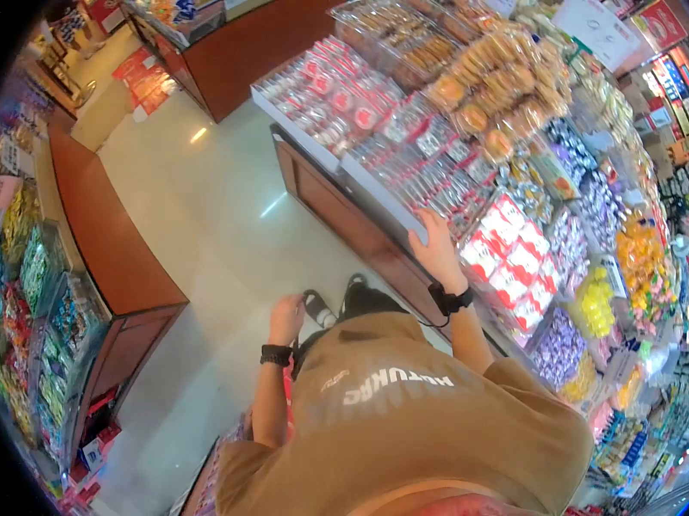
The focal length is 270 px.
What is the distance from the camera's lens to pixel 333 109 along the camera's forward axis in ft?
2.127

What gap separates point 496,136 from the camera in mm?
505

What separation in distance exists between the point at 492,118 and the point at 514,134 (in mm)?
71

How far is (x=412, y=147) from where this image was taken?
2.033 ft

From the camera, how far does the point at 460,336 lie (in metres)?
0.436

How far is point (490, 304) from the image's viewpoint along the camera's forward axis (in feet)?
2.371

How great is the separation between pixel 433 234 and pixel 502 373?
274mm

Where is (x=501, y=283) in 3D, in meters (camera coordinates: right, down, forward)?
(0.393, 0.066, 0.578)

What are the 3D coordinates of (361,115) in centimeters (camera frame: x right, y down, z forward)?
(3.9, -37.3, 62.0)

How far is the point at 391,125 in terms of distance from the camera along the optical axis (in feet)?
1.909

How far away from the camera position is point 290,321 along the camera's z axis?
570 millimetres

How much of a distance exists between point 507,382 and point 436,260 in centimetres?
24.7

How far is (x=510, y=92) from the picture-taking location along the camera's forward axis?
1.382 ft

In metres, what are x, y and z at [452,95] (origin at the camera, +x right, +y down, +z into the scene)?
(0.251, -0.393, 0.507)

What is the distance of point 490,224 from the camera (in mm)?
601

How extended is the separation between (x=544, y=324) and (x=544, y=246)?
35.2 centimetres

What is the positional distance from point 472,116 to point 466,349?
540 millimetres

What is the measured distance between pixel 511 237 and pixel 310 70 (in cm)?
72.7
